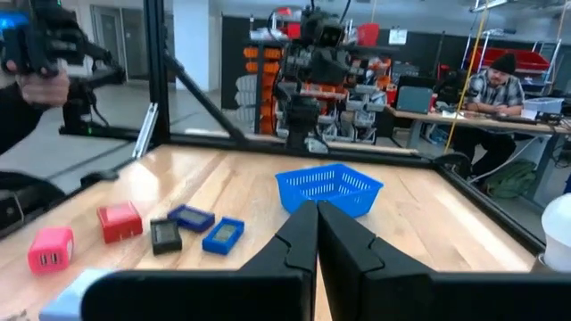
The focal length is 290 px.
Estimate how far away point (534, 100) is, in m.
2.23
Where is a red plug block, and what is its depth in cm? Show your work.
Pixel: (50, 251)
Edges: (50, 228), (50, 271)
Apparent span = 271 − 228 = 43 px
Real span ≈ 4.7 cm
Depth = focal length × real span / apparent span = 290 × 4.7 / 43 = 31.7 cm
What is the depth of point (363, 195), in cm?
46.2
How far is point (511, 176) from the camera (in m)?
2.41
